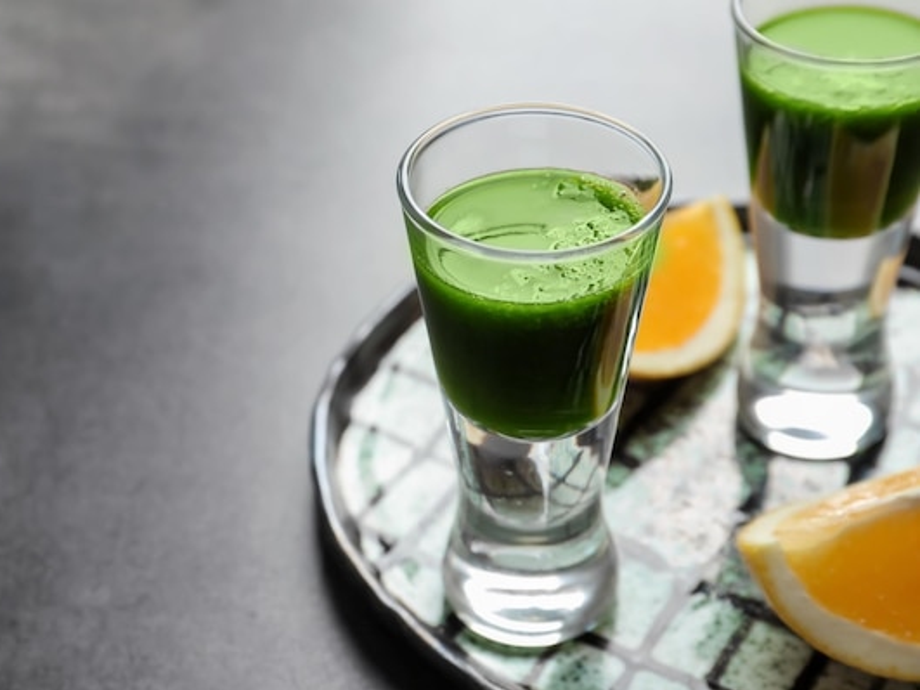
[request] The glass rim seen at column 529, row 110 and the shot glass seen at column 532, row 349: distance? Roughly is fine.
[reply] 5 centimetres
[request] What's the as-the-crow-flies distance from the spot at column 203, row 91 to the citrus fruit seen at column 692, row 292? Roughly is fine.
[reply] 18 centimetres
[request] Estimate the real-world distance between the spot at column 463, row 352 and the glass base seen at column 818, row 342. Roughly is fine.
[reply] 11 centimetres
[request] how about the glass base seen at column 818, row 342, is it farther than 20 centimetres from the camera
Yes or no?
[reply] Yes
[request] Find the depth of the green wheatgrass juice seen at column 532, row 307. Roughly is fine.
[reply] 38 centimetres
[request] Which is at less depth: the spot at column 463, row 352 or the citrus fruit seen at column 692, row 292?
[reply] The spot at column 463, row 352
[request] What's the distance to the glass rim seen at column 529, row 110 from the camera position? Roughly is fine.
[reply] 41 centimetres
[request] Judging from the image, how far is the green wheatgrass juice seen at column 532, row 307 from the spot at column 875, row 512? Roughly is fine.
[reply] 8 centimetres
